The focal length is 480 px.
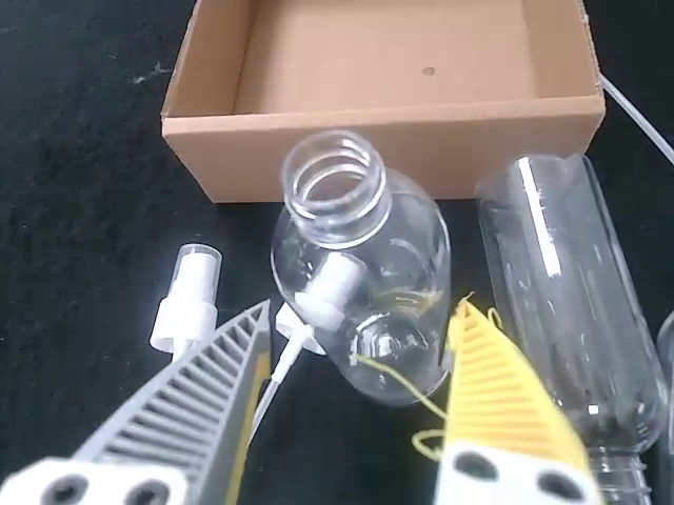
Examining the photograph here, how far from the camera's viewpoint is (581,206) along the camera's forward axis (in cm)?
16.0

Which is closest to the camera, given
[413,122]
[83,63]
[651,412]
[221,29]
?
[651,412]

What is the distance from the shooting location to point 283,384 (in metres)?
0.190

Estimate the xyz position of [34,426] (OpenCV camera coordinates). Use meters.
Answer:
(-0.121, 0.076, 0.200)

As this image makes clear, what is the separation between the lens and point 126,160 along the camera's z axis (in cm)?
27.0

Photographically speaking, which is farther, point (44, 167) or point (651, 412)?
point (44, 167)

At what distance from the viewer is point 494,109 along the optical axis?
0.166 m

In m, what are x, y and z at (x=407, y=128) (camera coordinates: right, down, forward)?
(0.030, -0.042, 0.172)

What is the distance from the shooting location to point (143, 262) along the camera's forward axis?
23.2 centimetres

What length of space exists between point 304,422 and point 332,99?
6.34 inches

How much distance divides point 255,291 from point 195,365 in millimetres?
107

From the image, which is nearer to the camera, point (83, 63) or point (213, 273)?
point (213, 273)

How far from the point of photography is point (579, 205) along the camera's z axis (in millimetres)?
160

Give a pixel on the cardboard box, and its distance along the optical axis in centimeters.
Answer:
(379, 136), 17.7 centimeters

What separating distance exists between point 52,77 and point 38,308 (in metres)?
0.177

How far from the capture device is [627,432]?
12.9cm

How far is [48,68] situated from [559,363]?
1.162 feet

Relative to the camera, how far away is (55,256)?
24.4 cm
